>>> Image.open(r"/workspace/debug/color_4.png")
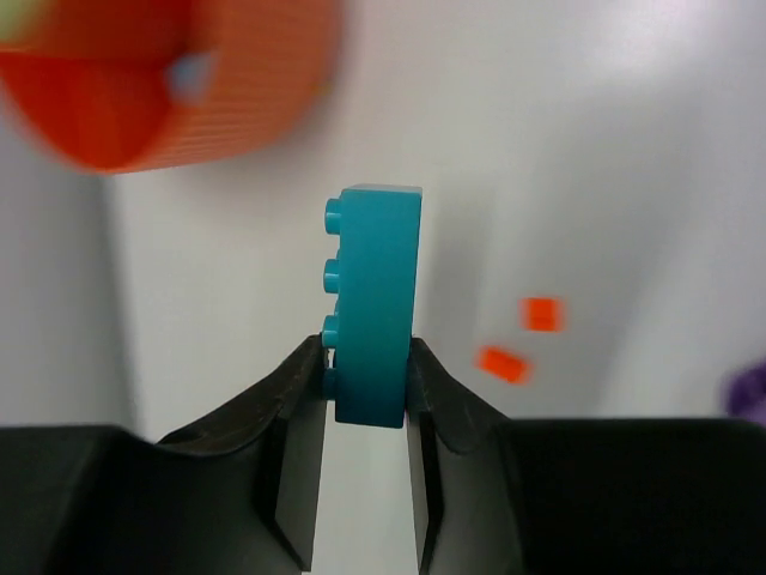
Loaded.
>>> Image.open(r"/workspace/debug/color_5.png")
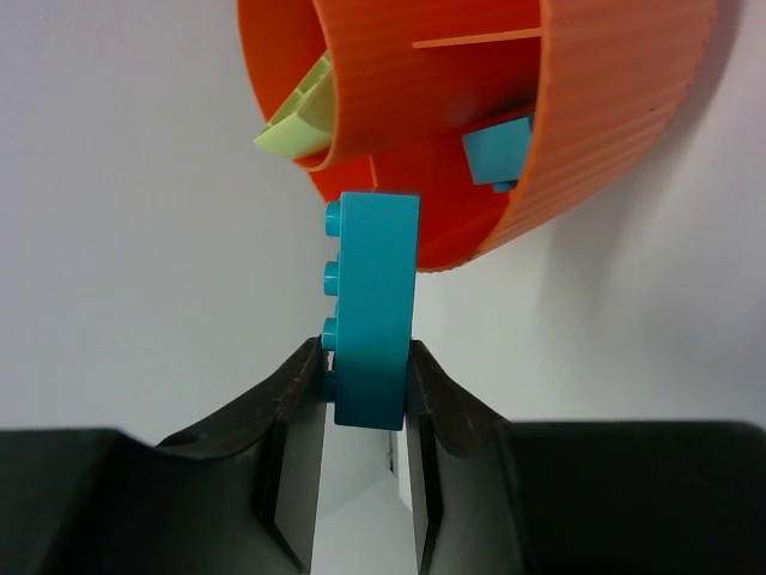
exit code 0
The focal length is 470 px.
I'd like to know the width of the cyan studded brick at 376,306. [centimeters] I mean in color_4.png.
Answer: About 2.0 cm.
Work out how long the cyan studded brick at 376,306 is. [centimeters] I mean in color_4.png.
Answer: About 6.6 cm.
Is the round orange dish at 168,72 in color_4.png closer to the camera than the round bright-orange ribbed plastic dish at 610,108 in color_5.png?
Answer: No.
